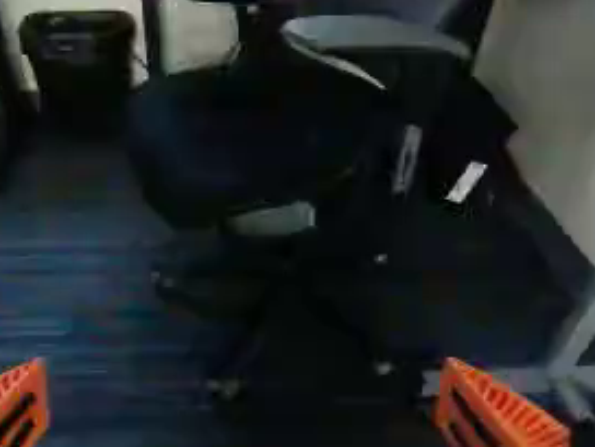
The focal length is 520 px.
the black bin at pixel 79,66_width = 33.4 cm
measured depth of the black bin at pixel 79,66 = 180.3 cm
